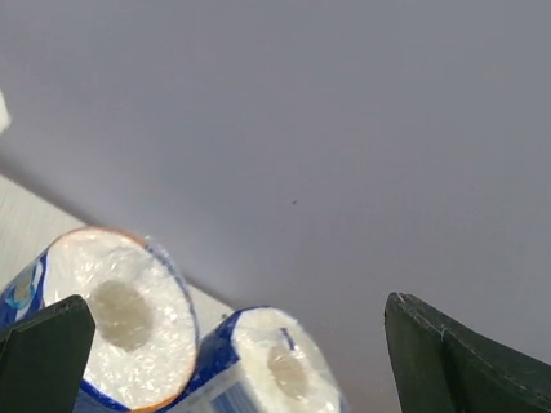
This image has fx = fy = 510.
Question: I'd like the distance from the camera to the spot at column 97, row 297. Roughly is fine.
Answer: The spot at column 97, row 297 sits about 26 cm away.

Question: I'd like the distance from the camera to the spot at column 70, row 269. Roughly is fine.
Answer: The spot at column 70, row 269 sits about 25 cm away.

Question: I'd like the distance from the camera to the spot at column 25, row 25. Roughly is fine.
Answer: The spot at column 25, row 25 sits about 36 cm away.

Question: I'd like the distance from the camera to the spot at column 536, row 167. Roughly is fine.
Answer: The spot at column 536, row 167 sits about 47 cm away.

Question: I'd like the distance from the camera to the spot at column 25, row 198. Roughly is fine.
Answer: The spot at column 25, row 198 sits about 41 cm away.

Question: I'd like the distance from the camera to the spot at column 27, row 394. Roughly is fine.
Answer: The spot at column 27, row 394 sits about 10 cm away.

